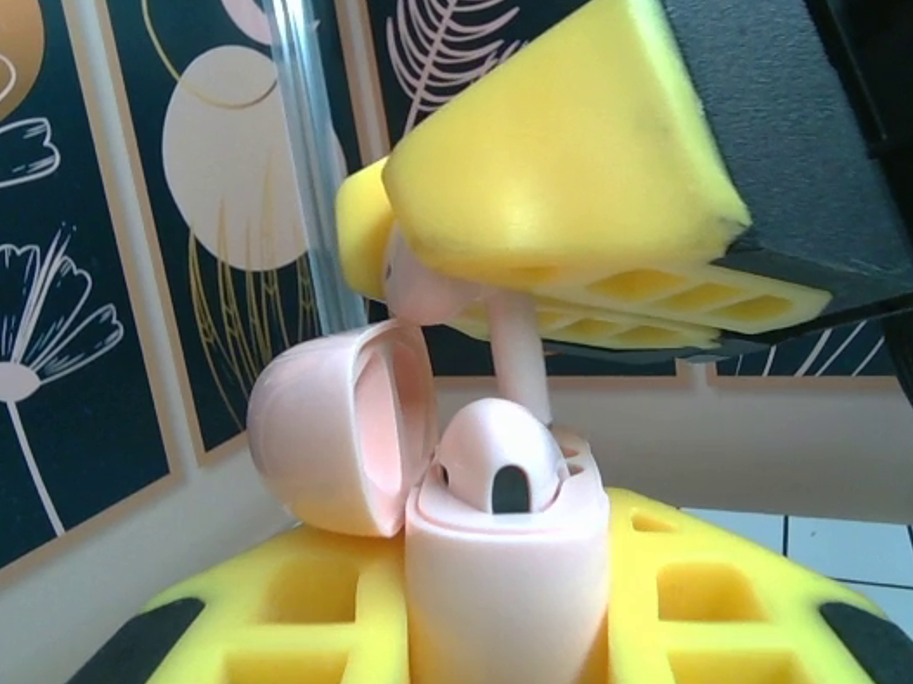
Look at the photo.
| the earbud near column 498, row 458 - width | 1.4 cm |
| the earbud near column 498, row 458 depth value | 7.4 cm |
